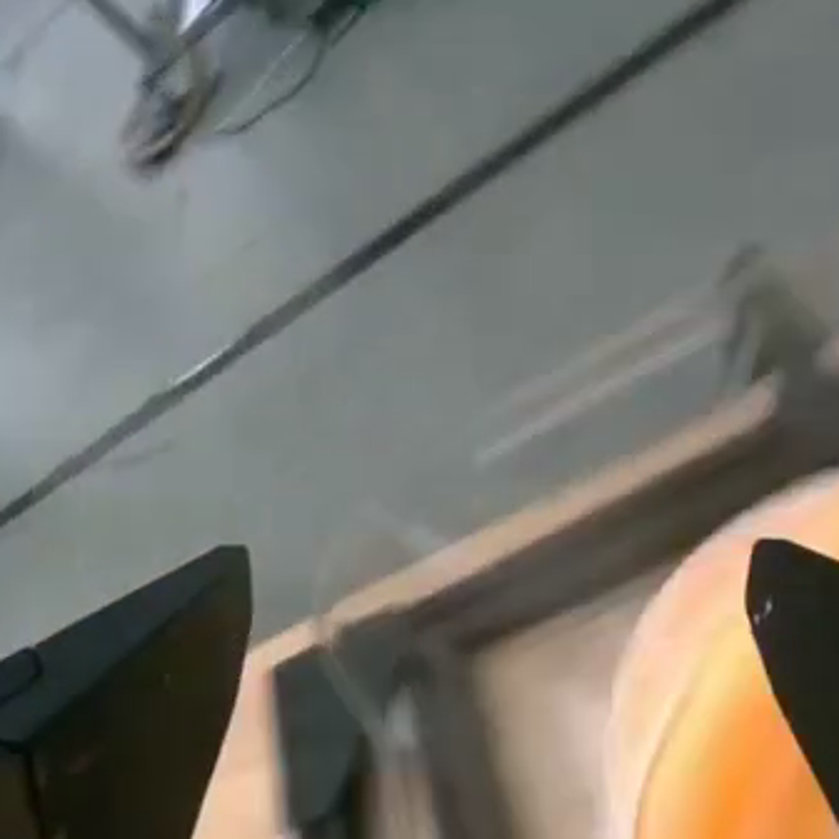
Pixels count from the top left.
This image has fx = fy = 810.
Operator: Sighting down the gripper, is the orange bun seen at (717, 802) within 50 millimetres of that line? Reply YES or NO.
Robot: NO
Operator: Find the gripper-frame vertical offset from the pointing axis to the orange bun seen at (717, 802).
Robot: down: 8.4 centimetres
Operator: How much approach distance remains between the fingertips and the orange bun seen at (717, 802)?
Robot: 4.4 centimetres
